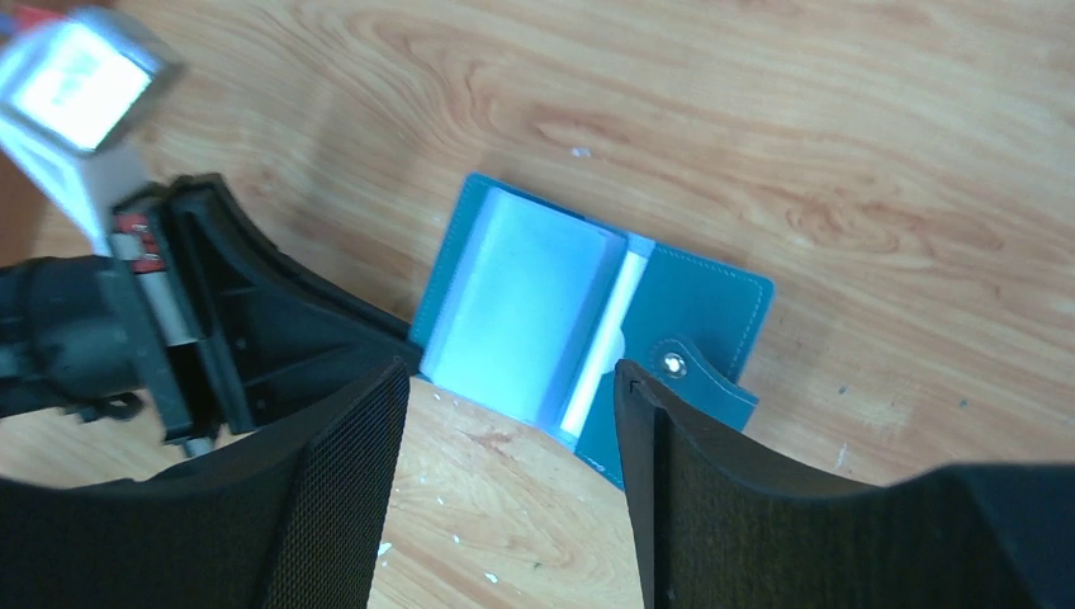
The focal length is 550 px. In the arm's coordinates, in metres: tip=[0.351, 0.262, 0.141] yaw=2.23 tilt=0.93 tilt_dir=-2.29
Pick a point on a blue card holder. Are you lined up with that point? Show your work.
Blue card holder: at (562, 294)
Going straight down, the gripper lands at: (572, 353)
Error right in the image ~ -0.004 m
Error up in the image ~ 0.026 m
Image right, in the arm's axes = (cos(yaw), sin(yaw)) = (cos(2.23), sin(2.23)) = (-0.612, 0.790)
Image up, in the arm's axes = (-sin(yaw), cos(yaw)) = (-0.790, -0.612)
Move = error right * image right + error up * image up = -0.004 * (-0.612, 0.790) + 0.026 * (-0.790, -0.612) = (-0.018, -0.019) m
New position = tip + move = (0.351, 0.262) + (-0.018, -0.019) = (0.333, 0.243) m
Distance to move = sqrt((-0.018)**2 + (-0.019)**2) = 0.026 m
Lined up (within 0.02 m)? 0.026 >= 0.02, so no
